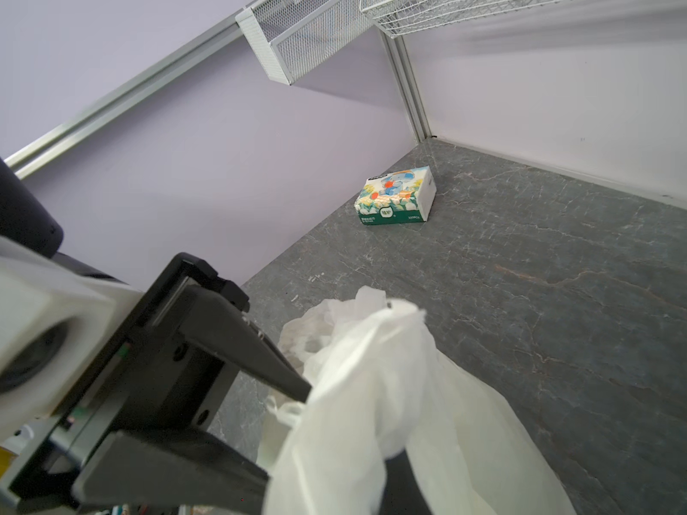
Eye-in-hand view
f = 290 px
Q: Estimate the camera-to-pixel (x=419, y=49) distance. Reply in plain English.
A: Roughly 60.0 cm from the viewpoint.
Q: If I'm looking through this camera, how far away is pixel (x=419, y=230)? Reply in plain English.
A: The camera is 52.4 cm from pixel (x=419, y=230).
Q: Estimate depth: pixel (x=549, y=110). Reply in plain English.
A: 42.4 cm from the camera.
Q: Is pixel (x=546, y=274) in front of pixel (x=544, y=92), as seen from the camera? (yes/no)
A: yes
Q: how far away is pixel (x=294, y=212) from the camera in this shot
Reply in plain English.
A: The depth is 70.7 cm.
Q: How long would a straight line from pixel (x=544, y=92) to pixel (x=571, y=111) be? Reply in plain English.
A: I'd say 5.0 cm.
